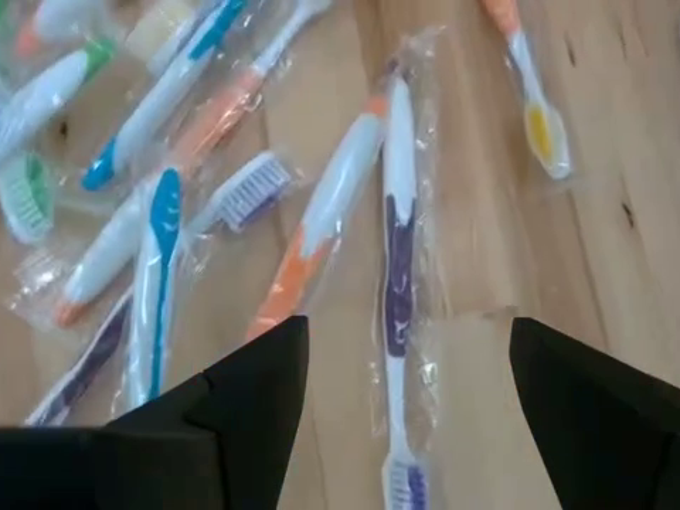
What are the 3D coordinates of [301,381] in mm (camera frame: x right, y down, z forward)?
(-8, 28, 101)

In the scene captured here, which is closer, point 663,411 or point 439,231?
point 663,411

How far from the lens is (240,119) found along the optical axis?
184 mm

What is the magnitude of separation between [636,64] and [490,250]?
11.3 centimetres

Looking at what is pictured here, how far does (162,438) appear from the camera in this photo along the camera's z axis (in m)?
0.047

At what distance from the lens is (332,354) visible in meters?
0.175

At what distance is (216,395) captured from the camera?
0.068 metres

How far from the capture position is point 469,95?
0.632 feet

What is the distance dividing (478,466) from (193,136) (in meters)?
0.166

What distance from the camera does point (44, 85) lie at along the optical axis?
0.166 m

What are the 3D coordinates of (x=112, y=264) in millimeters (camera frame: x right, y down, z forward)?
(-82, 3, 170)

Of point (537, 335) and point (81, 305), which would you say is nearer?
point (537, 335)

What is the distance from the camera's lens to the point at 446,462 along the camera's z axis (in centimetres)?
17.1

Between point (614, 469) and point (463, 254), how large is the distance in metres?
0.122

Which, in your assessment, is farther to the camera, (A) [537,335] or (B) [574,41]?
(B) [574,41]

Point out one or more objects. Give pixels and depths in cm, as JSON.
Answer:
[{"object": "purple toothbrush", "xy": [397, 269], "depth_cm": 18.0}]

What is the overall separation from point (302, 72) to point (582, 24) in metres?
0.129

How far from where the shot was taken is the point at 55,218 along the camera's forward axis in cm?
16.9
